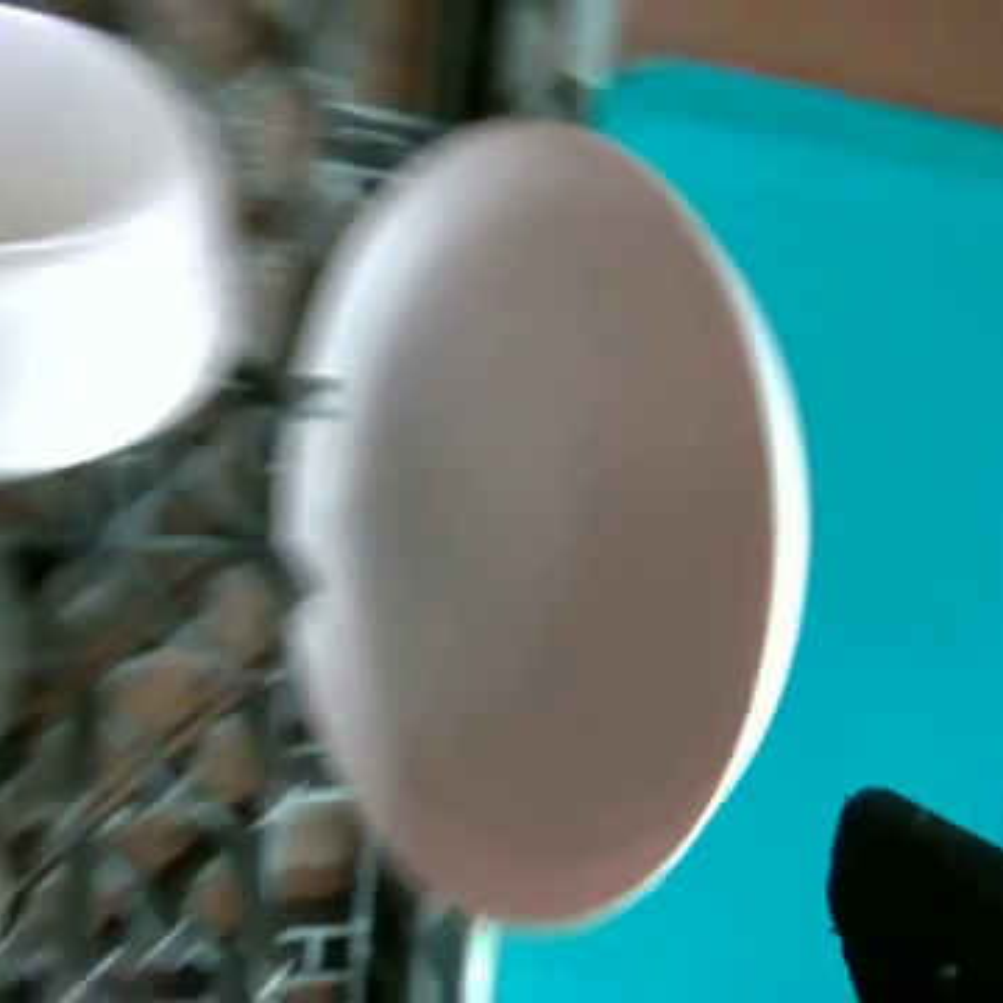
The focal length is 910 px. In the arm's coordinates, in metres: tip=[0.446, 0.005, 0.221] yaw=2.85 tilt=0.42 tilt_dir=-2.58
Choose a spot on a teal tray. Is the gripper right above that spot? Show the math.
Teal tray: pixel (951, 246)
Where the gripper would land: (212, 513)
Offset right in the picture: about 0.306 m
Offset up in the picture: about 0.103 m
Picture right, in the arm's axes = (cos(yaw), sin(yaw)) = (cos(2.85), sin(2.85)) = (-0.958, 0.287)
Picture up, in the arm's axes = (-sin(yaw), cos(yaw)) = (-0.287, -0.958)
Move = offset right * picture right + offset up * picture up = 0.306 * (-0.958, 0.287) + 0.103 * (-0.287, -0.958) = (-0.323, -0.011) m
Target = tip + move = (0.446, 0.005) + (-0.323, -0.011) = (0.123, -0.006) m
Distance to move = sqrt((-0.323)^2 + (-0.011)^2) = 0.323 m
Lined up (within 0.02 m)? 0.323 >= 0.02, so no
